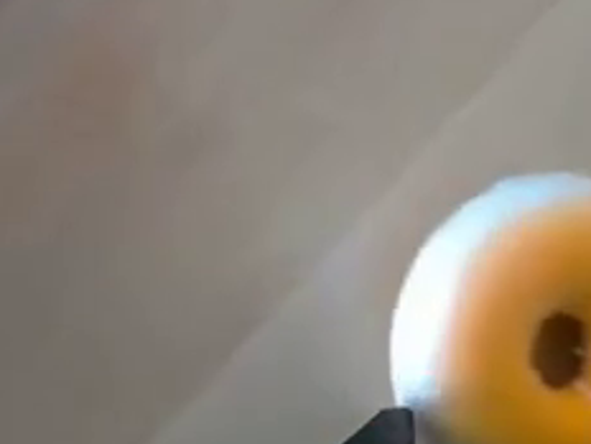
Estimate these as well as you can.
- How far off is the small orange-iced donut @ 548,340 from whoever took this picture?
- 4.6 in
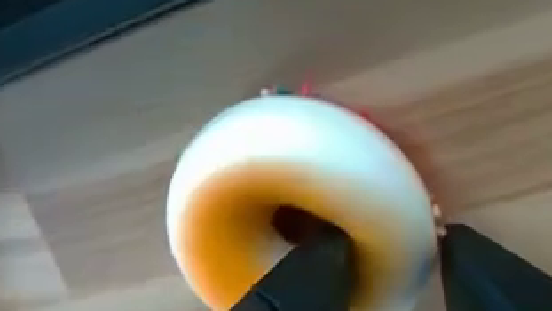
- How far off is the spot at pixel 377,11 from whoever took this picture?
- 5.1 in
